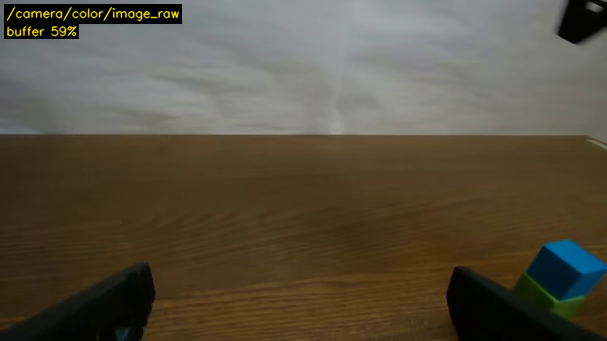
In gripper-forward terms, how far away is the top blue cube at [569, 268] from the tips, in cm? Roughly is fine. 9 centimetres.
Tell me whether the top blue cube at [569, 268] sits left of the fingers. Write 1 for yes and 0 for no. 0
